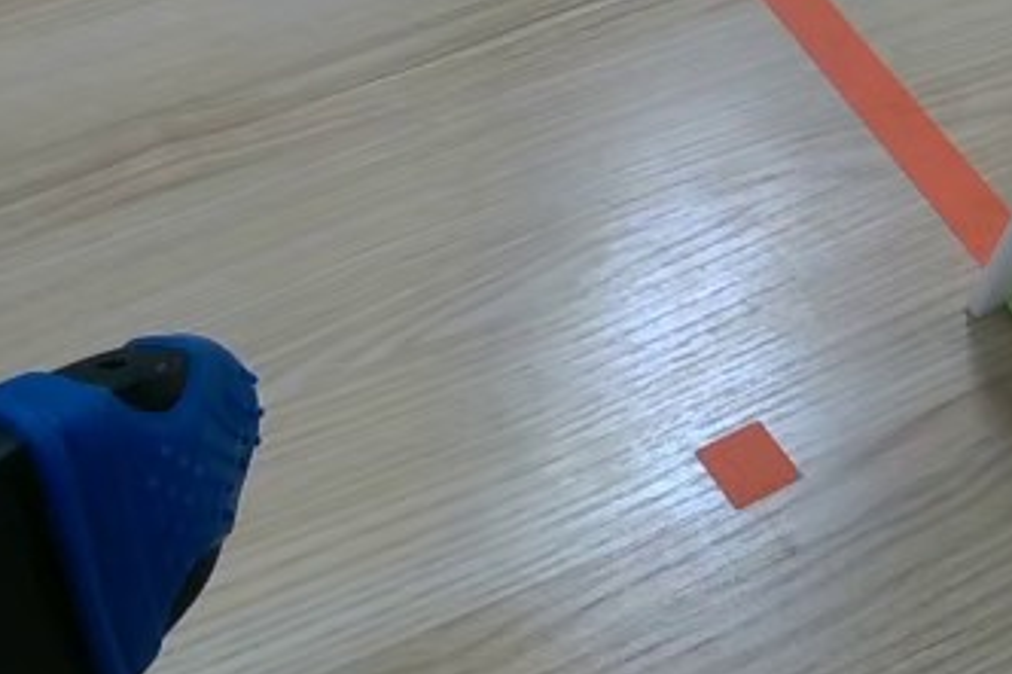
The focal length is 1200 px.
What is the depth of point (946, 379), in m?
0.319
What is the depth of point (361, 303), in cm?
33.2
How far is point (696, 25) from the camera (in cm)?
39.3
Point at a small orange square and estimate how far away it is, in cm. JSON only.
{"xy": [745, 458], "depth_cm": 30.6}
